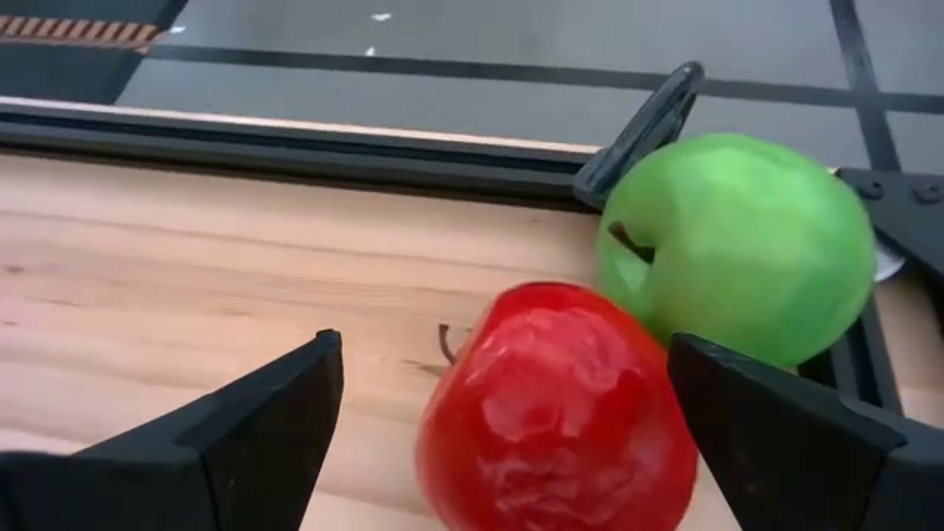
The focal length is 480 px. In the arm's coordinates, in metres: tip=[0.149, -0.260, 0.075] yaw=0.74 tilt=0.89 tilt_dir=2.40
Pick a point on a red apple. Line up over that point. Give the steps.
Red apple: pixel (553, 406)
Spot straight below the gripper: (514, 352)
Error right in the image ≈ 0.008 m
Error up in the image ≈ -0.012 m
Image right, in the arm's axes = (cos(yaw), sin(yaw)) = (cos(0.74), sin(0.74)) = (0.738, 0.674)
Image up, in the arm's axes = (-sin(yaw), cos(yaw)) = (-0.674, 0.738)
Move = error right * image right + error up * image up = 0.008 * (0.738, 0.674) + (-0.012) * (-0.674, 0.738) = (0.014, -0.003) m
New position = tip + move = (0.149, -0.260) + (0.014, -0.003) = (0.163, -0.263) m
Distance to move = sqrt(0.014^2 + (-0.003)^2) = 0.014 m
Lined up to begin with (within 0.02 m)? 0.014 < 0.02, so yes
